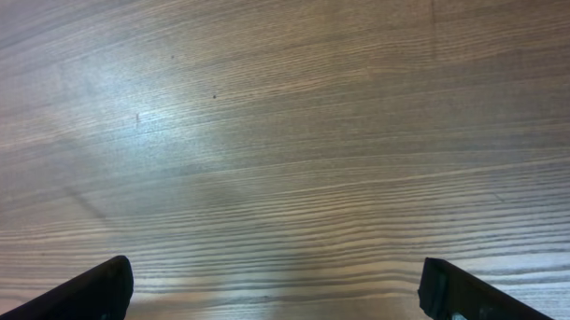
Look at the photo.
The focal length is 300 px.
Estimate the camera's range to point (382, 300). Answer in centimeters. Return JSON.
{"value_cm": 37.8}
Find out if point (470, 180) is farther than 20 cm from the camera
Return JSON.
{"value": true}
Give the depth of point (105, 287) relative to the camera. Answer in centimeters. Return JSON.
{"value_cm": 7.9}
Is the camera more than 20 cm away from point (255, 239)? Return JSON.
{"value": true}
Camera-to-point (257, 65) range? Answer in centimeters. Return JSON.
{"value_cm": 36.9}
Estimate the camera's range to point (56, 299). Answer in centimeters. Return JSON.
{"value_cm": 6.4}
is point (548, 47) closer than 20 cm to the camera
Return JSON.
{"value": false}
